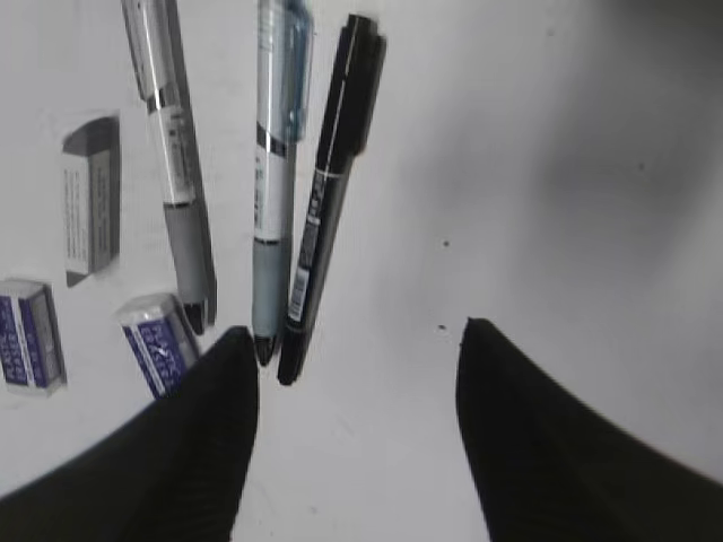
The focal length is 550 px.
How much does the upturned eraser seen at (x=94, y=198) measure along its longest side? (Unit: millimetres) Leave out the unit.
55
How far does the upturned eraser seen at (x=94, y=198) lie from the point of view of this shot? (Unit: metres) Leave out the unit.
0.194
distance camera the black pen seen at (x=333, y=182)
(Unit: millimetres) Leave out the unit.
186
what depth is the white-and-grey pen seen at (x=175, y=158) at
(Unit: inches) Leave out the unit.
7.4
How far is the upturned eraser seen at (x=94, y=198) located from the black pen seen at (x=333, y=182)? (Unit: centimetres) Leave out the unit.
8.4
